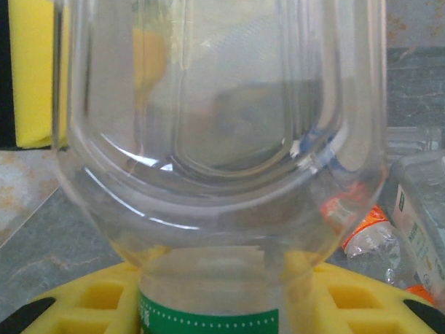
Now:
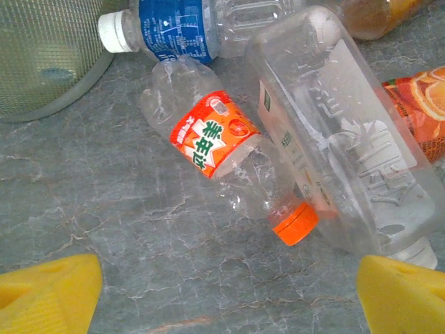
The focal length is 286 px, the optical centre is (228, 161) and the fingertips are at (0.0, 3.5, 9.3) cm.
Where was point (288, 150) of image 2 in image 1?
[413, 243]
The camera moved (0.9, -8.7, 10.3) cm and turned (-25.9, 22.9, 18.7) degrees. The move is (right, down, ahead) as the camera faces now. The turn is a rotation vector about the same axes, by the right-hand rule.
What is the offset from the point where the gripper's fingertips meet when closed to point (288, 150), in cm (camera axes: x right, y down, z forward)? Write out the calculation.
Same point in image 1: (413, 243)
Lens distortion: small
Corrected for the turn = (413, 243) rotated by (25.9, -22.9, -18.7) degrees = (274, 71)
Shift in y = 71 - 150 = -79 px
Pixels from centre = 71 - 161 = -90 px
Depth = (focal length * move down - pixels from centre * move ahead) / shift = (286 * (-8.7) - (-90) * 10.3) / (-79) = (-2488.2 - (-927)) / (-79) = -1561.2 / (-79) = 19.8 cm
Right of the camera = (x - centre x) * depth / focal length = (288 - 228) * 19.8 / 286 = 4.2 cm
Down from the camera = (y - centre y) * depth / focal length = (150 - 161) * 19.8 / 286 = -0.8 cm
Offset = (right, down, depth) - fingertips = (4.2, -0.8, 19.8) - (0.0, 3.5, 9.3) = (4.2, -4.3, 10.5) cm
Is that point where the fingertips would close? no
